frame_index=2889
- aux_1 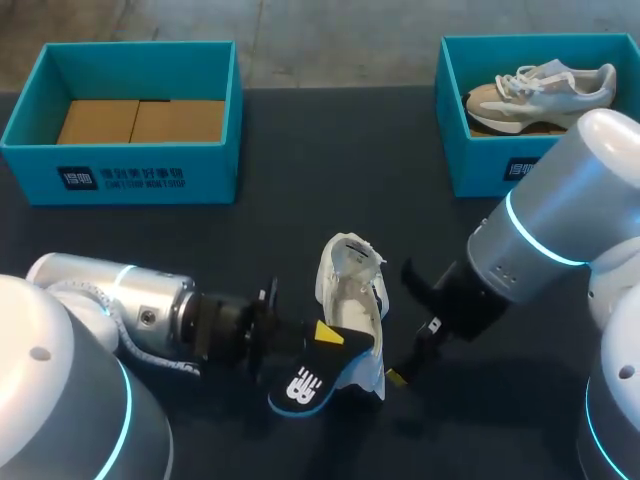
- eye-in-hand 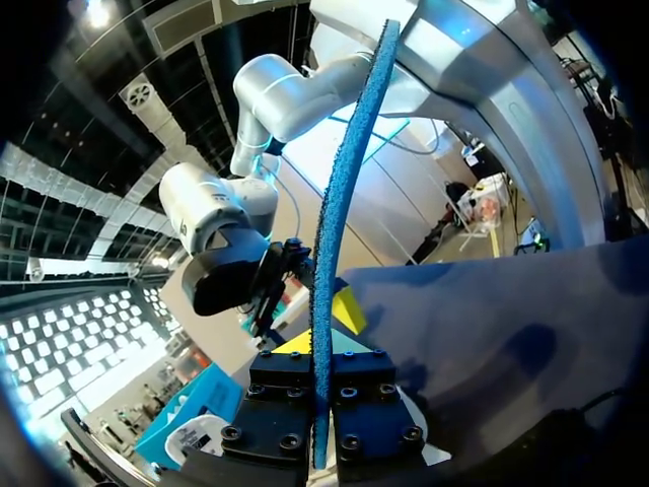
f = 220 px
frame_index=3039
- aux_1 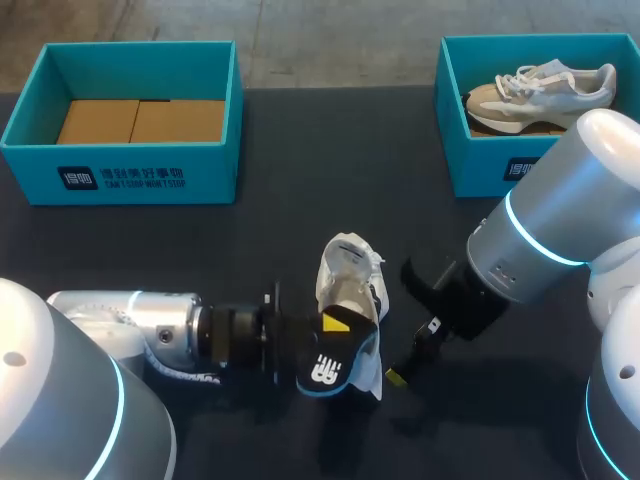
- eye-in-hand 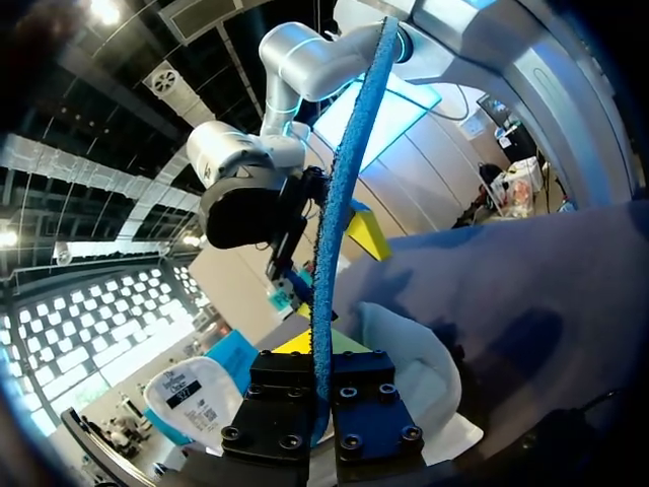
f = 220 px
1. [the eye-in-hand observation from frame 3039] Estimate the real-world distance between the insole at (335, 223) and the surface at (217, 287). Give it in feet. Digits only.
9.1
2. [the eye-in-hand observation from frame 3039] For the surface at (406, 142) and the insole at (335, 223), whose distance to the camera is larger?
surface at (406, 142)
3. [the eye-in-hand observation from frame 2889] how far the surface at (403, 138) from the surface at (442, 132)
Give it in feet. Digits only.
1.8
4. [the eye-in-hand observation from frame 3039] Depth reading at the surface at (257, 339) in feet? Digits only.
8.0
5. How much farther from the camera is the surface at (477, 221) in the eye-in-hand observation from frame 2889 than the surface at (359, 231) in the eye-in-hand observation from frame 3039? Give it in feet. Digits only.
5.2
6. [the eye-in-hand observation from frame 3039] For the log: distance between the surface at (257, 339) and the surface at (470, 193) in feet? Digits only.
10.5
